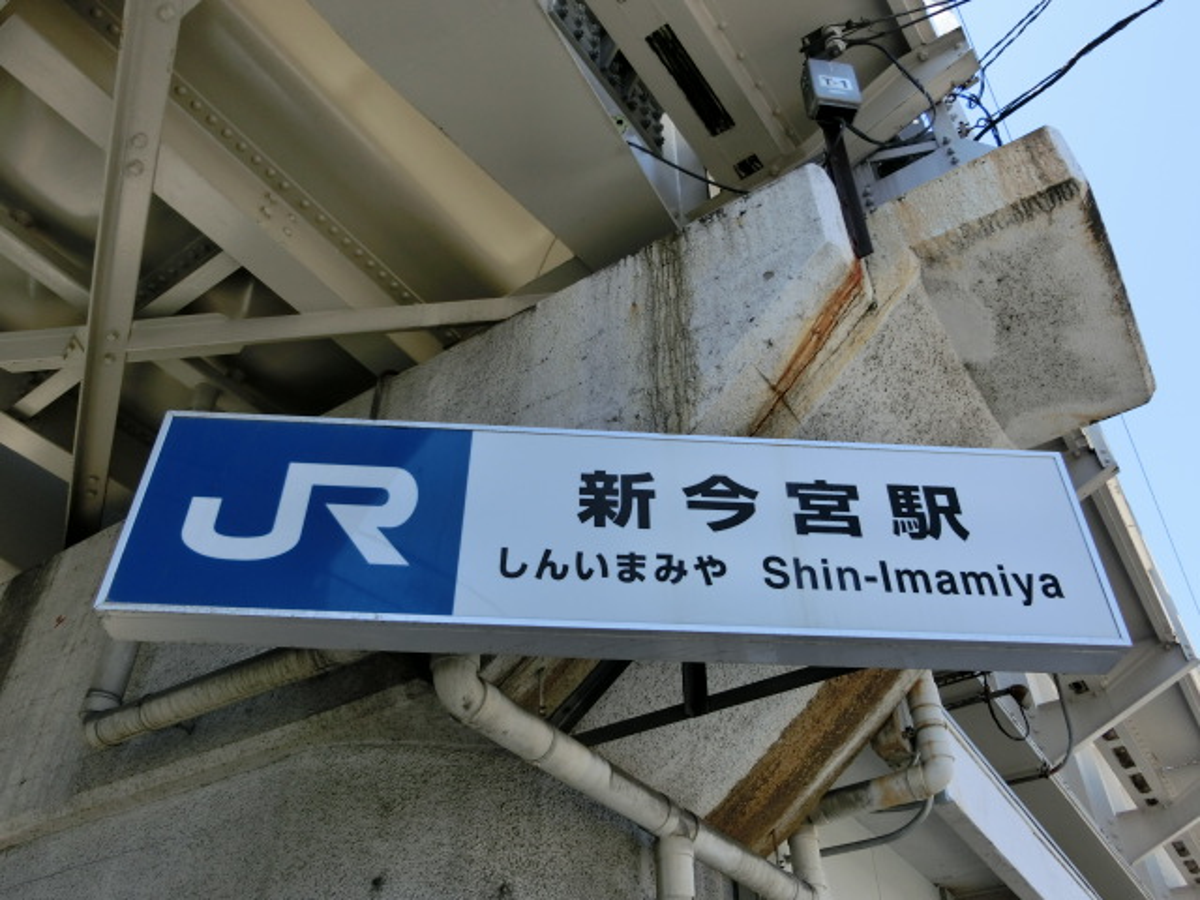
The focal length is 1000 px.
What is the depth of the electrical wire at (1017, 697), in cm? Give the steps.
Endpoints: (1014, 684), (1014, 741)
Real span ~ 32.8 cm
Apparent span = 741 - 684 = 57 px
Depth = focal length * real span / apparent span = 1000 * 32.8 / 57 = 575.4 cm
